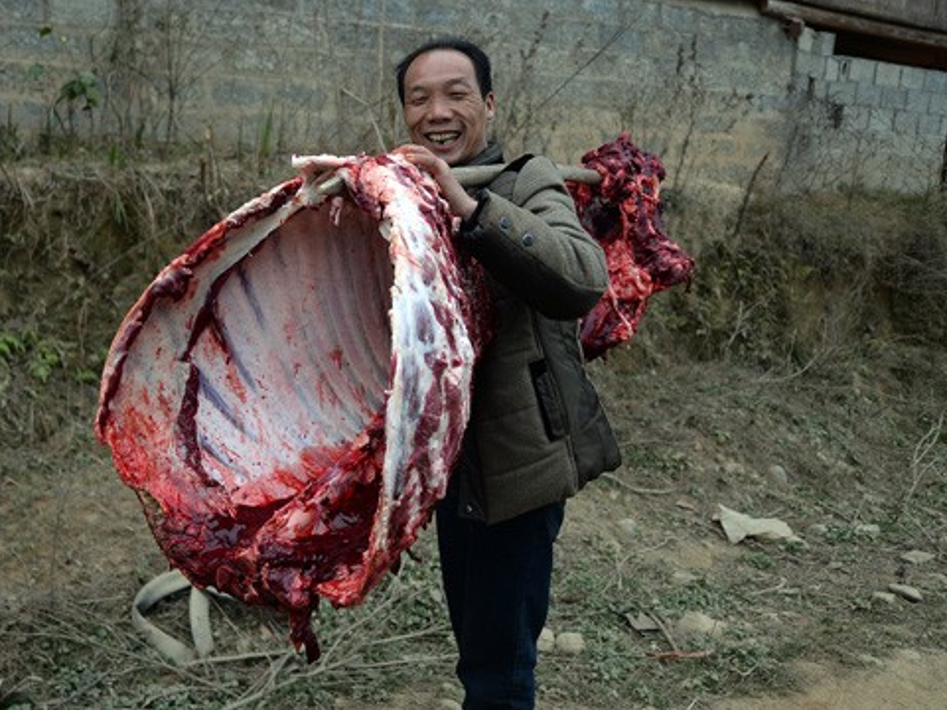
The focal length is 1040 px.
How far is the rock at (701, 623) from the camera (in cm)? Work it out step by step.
Endpoints: (676, 623), (724, 631)
Physical size ≈ 16.5 cm
Size in pixels = √((724 - 676)² + (631 - 623)²) = 49 px
Distance from the camera = focal length × physical size / size in pixels = 1040 × 16.5 / 49 = 350.2 cm
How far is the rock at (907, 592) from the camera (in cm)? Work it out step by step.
Endpoints: (888, 585), (923, 599)
Physical size ≈ 14.2 cm
Size in pixels = √((923 - 888)² + (599 - 585)²) = 38 px
Distance from the camera = focal length × physical size / size in pixels = 1040 × 14.2 / 38 = 388.6 cm
